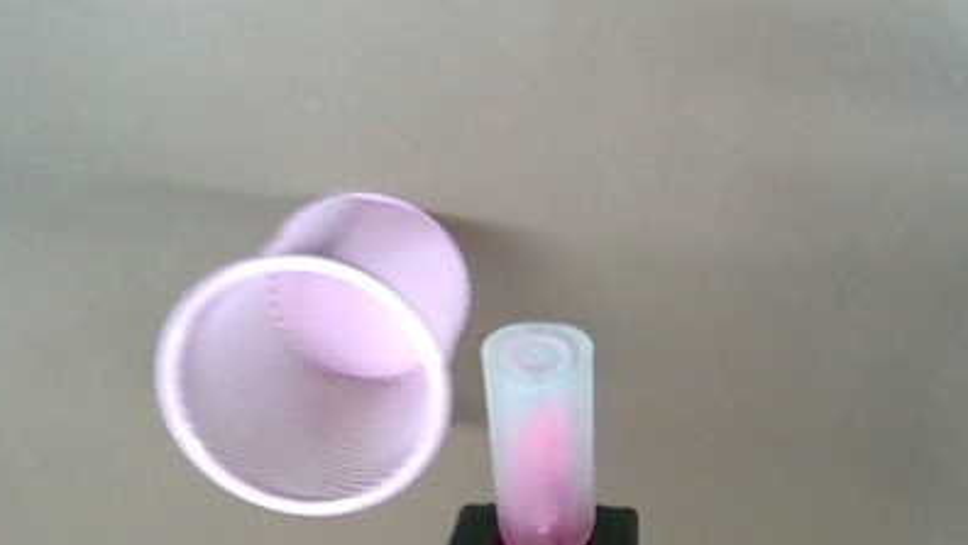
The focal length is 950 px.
Which is horizontally closer to the image's right edge, the pink marker at (534,360) or the pink cup at (306,355)? Answer in JSON.
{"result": "the pink marker"}
If a bug swapped left and right in a detector, which object would it wrongly call the left one, the pink cup at (306,355) or the pink marker at (534,360)? Answer in JSON.
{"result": "the pink marker"}
If the pink marker at (534,360) gets picked up only if it is not farther from the camera than the pink cup at (306,355), does the pink marker at (534,360) get picked up? Answer in JSON.
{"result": "yes"}
